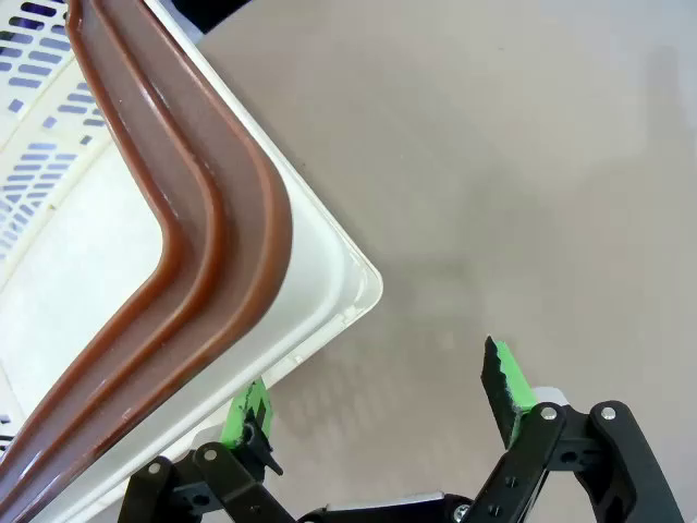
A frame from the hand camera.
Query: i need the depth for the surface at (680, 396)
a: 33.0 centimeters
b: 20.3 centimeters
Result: b
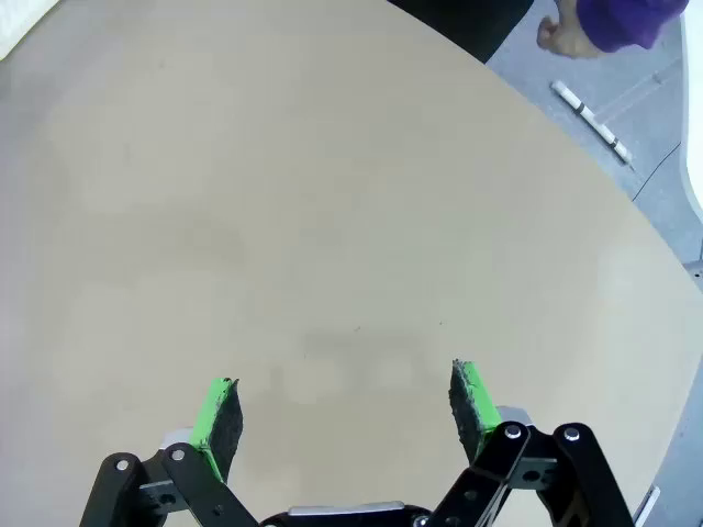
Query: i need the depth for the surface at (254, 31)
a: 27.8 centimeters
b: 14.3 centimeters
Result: a
